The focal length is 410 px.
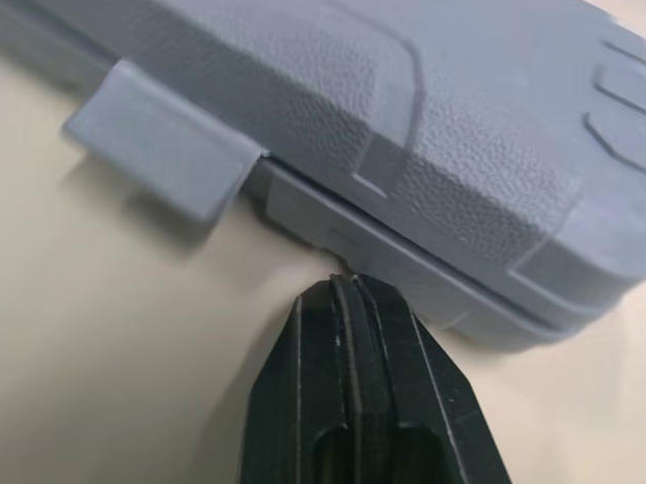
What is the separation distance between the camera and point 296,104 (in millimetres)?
73

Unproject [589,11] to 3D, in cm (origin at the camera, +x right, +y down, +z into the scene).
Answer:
(7.9, -6.8, 12.1)

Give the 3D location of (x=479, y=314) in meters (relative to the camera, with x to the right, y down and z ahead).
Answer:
(0.033, 0.015, 0.086)

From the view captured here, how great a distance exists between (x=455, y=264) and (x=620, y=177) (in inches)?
1.31

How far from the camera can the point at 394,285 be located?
9.4cm

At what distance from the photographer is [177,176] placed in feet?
0.260

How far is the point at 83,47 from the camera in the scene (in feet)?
0.309

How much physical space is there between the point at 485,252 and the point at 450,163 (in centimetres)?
1.8

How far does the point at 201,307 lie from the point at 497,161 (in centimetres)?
6.9

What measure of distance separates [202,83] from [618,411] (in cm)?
12.4

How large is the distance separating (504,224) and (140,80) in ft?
0.256

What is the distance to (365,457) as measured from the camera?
2.20 inches

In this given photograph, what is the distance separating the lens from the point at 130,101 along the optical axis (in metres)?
0.084

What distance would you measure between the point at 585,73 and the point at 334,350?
0.291 ft

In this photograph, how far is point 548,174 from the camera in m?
0.069

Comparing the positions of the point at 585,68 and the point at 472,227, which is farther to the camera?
the point at 585,68

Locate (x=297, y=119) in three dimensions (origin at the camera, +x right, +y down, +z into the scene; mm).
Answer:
(-5, -22, 75)

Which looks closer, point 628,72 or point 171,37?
point 171,37

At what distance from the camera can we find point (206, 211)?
0.078 m

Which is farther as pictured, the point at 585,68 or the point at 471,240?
the point at 585,68

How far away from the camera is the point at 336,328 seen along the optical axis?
0.068 metres
